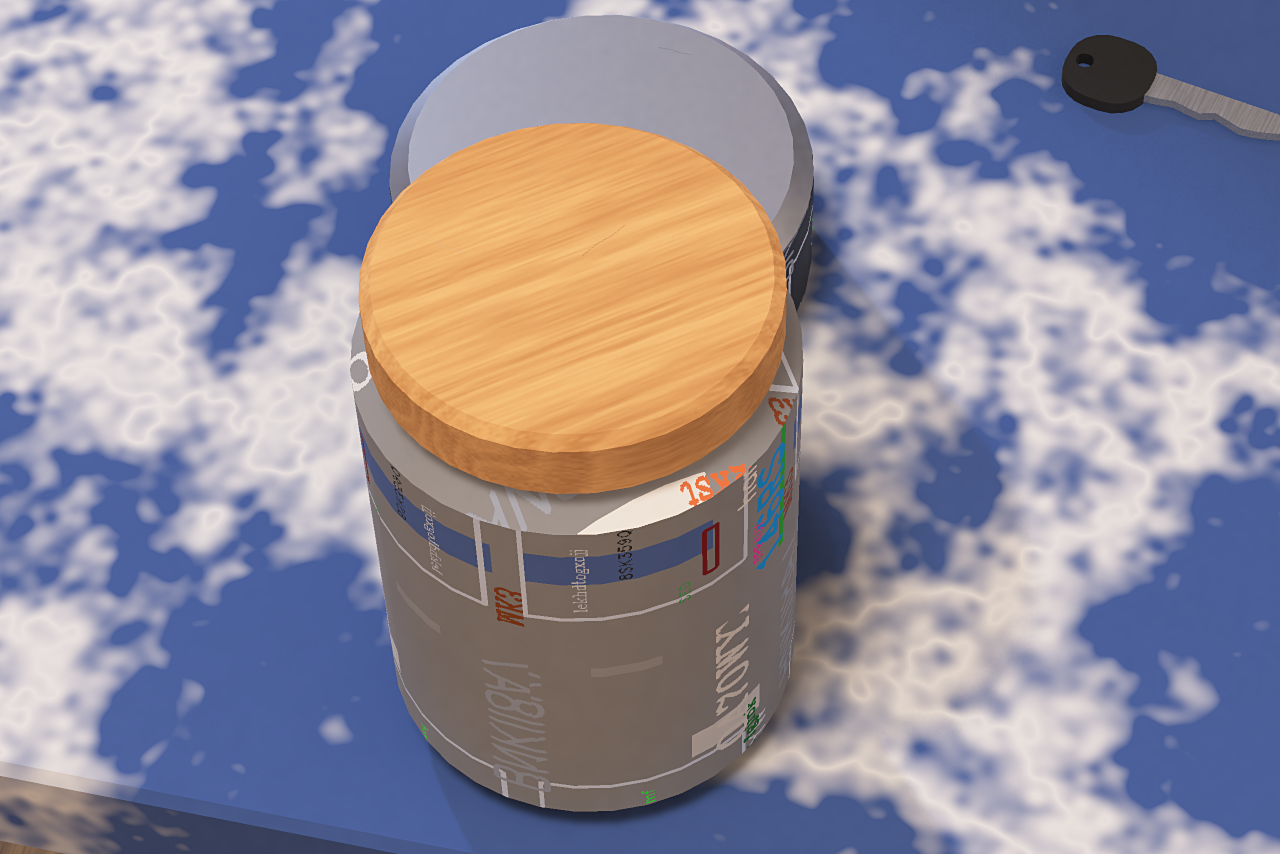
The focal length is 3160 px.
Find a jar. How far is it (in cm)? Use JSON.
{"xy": [582, 461], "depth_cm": 49.3}
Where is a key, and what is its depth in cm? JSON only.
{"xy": [1139, 82], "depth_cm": 68.2}
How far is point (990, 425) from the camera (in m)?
0.631
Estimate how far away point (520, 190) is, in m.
0.521
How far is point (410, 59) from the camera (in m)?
0.695
